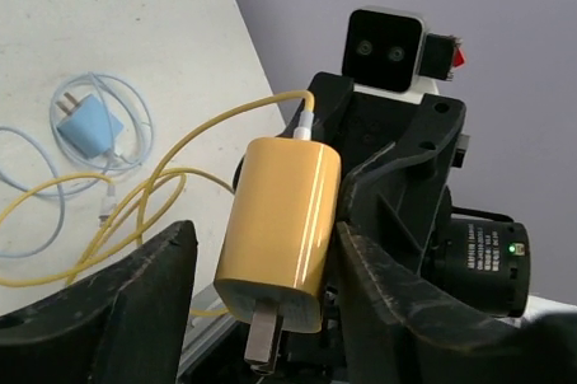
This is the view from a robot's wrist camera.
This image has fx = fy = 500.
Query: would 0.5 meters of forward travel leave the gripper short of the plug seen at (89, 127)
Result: no
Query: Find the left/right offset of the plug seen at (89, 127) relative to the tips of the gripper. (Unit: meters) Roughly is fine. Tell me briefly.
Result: Roughly 0.17 meters to the left for the plug seen at (89, 127).
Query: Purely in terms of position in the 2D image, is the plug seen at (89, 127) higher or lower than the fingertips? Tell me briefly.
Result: The plug seen at (89, 127) is higher in the 2D image.
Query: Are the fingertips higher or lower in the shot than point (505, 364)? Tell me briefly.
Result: The fingertips are higher in the shot.
